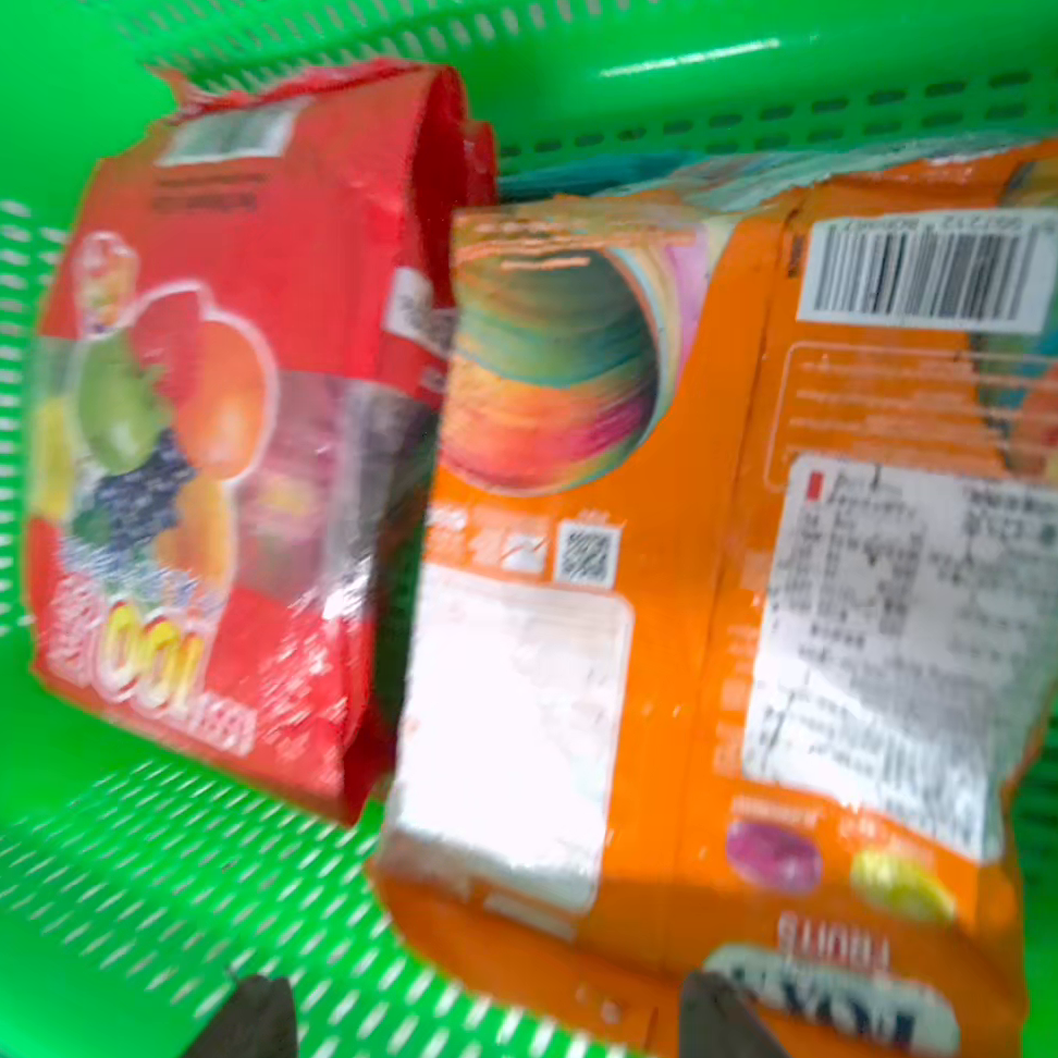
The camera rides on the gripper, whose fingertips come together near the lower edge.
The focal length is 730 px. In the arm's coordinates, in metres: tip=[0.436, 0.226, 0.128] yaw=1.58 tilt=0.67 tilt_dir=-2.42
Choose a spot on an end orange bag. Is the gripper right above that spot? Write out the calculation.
End orange bag: pixel (809, 377)
Spot straight below the gripper: (627, 870)
Error right in the picture ≈ 0.035 m
Error up in the picture ≈ 0.087 m
Picture right, in the arm's axes = (cos(yaw), sin(yaw)) = (cos(1.58), sin(1.58)) = (-0.009, 1.000)
Picture up, in the arm's axes = (-sin(yaw), cos(yaw)) = (-1.000, -0.009)
Move = error right × picture right + error up × picture up = 0.035 × (-0.009, 1.000) + 0.087 × (-1.000, -0.009) = (-0.087, 0.034) m
New position = tip + move = (0.436, 0.226) + (-0.087, 0.034) = (0.349, 0.260) m
Distance to move = √((-0.087)² + 0.034²) = 0.093 m
Lined up (within 0.02 m)? 0.093 ≥ 0.02, so no
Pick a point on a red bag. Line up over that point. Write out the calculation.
Red bag: pixel (243, 349)
Spot straight below the gripper: (627, 870)
Error right in the picture ≈ -0.086 m
Error up in the picture ≈ 0.106 m
Picture right, in the arm's axes = (cos(yaw), sin(yaw)) = (cos(1.58), sin(1.58)) = (-0.009, 1.000)
Picture up, in the arm's axes = (-sin(yaw), cos(yaw)) = (-1.000, -0.009)
Move = error right × picture right + error up × picture up = -0.086 × (-0.009, 1.000) + 0.106 × (-1.000, -0.009) = (-0.105, -0.087) m
New position = tip + move = (0.436, 0.226) + (-0.105, -0.087) = (0.331, 0.139) m
Distance to move = √((-0.105)² + (-0.087)²) = 0.136 m
Lined up before moving (within 0.02 m)? 0.136 ≥ 0.02, so no
